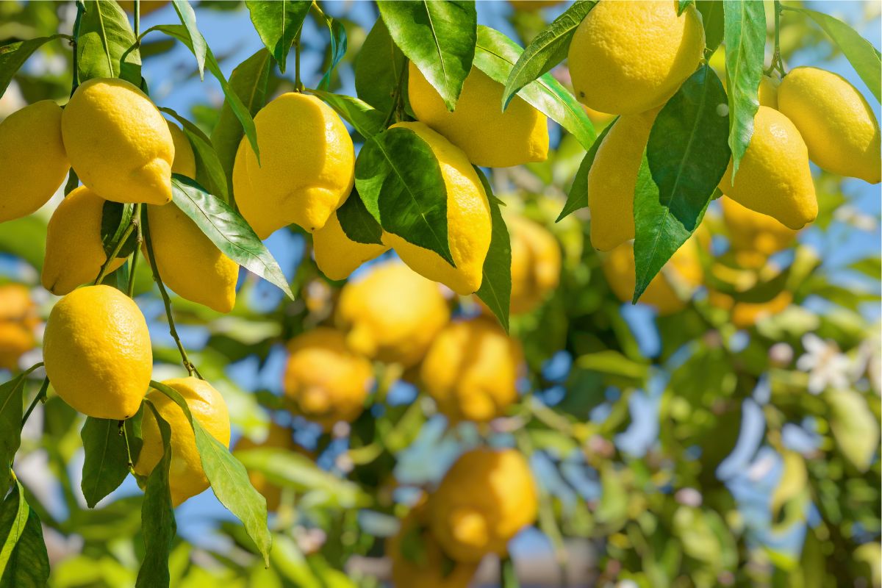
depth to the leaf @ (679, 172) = 71.3 cm.
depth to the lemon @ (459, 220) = 76.0 cm.
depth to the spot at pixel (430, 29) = 74.7 cm.
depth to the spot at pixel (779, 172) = 75.0 cm.
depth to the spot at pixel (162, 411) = 79.5 cm.
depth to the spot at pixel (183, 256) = 79.3 cm.
